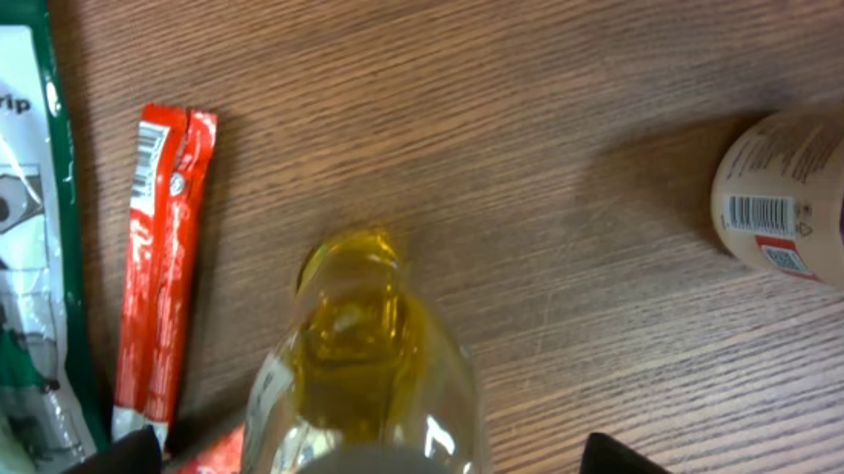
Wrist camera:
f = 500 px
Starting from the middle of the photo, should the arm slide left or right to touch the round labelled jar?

right

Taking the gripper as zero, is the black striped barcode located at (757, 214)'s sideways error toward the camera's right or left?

right

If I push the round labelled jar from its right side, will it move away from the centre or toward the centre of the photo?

toward the centre

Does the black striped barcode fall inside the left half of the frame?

no

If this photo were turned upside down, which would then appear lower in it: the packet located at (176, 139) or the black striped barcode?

the packet

